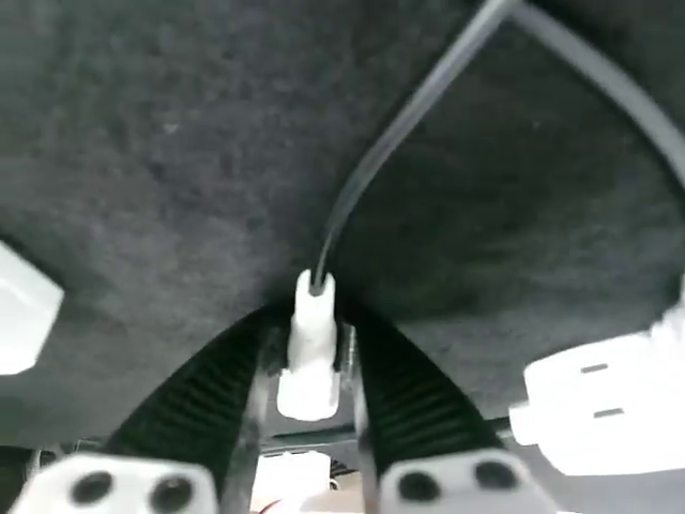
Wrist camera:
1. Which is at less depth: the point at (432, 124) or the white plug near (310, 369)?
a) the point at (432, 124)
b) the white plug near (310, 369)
a
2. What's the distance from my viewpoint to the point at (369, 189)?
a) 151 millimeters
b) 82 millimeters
b
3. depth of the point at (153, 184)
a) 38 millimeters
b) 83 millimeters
b
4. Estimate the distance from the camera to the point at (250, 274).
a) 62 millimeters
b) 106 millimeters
b
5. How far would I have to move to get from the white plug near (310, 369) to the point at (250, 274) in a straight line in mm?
27 millimeters.
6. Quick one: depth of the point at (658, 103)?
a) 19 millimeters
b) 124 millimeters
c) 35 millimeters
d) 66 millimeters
d
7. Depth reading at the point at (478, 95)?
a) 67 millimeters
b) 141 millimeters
a
